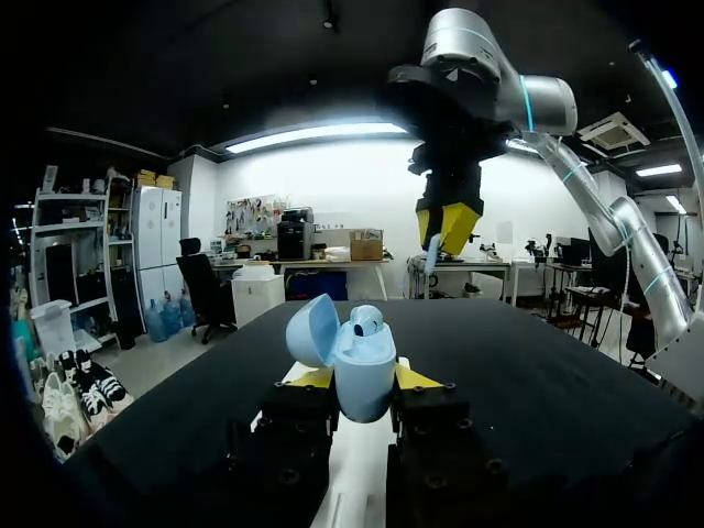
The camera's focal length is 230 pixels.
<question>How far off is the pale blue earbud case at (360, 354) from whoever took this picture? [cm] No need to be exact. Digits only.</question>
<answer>9</answer>
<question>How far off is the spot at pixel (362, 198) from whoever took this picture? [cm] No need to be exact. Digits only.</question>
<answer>298</answer>
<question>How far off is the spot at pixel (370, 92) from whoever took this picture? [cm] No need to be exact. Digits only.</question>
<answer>236</answer>
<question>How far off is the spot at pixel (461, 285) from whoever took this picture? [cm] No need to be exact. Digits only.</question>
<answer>302</answer>
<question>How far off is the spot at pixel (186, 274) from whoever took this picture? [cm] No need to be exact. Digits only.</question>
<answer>180</answer>
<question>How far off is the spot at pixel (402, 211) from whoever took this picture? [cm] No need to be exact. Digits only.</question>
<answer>295</answer>
